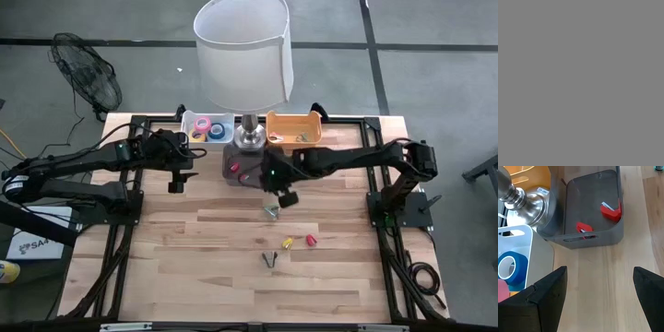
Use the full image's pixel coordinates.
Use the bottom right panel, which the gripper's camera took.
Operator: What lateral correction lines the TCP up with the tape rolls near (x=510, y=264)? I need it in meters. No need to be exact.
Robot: 0.16 left
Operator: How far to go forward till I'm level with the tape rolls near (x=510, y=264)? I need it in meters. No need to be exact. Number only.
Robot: 0.15
